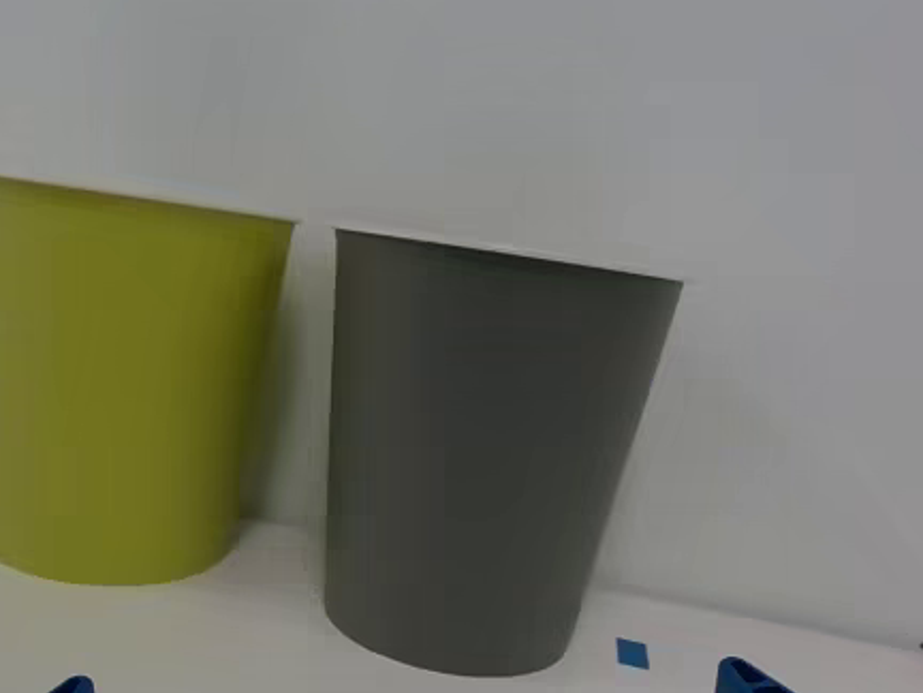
> Could you work out the distance between the light green bin seen at <118, 383> and the gray bin seen at <486, 458>? Measure in millimetres. Use a full sentence.
In the real scene, the light green bin seen at <118, 383> and the gray bin seen at <486, 458> are separated by 208 millimeters, point to point.
> Can you estimate how wide the gray bin seen at <486, 458> actually is? Measure in millimetres. Use a full sentence.
The estimated width of the gray bin seen at <486, 458> is 164 millimeters.
> Report the depth value at the gray bin seen at <486, 458>. Measure in millimetres. Use a full sentence.
The z-distance from the camera to the gray bin seen at <486, 458> is 424 millimeters.
> Guess how far the light green bin seen at <118, 383> is from the lens. Measure in millimetres. Use a full sentence.
Looking through the camera, the light green bin seen at <118, 383> is about 464 millimeters away.
